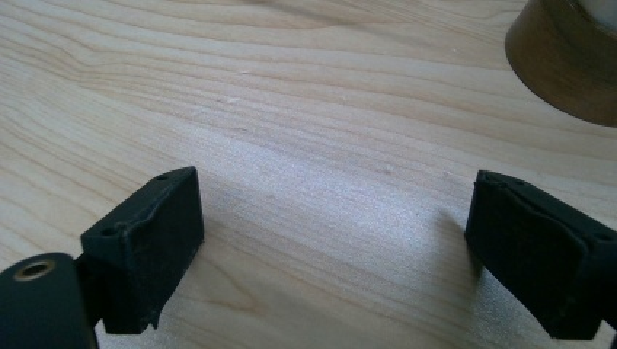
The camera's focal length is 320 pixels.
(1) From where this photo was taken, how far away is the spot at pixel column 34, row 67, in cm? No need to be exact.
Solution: Approximately 13cm
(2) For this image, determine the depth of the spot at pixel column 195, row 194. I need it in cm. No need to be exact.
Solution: Approximately 9cm
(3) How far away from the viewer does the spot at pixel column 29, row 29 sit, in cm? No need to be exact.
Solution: Approximately 14cm
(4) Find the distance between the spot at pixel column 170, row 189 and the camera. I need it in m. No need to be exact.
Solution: Approximately 0.08m
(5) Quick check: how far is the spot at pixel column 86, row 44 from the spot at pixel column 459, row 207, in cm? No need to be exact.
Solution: Approximately 17cm
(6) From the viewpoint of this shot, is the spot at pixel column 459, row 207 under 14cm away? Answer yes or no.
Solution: Yes
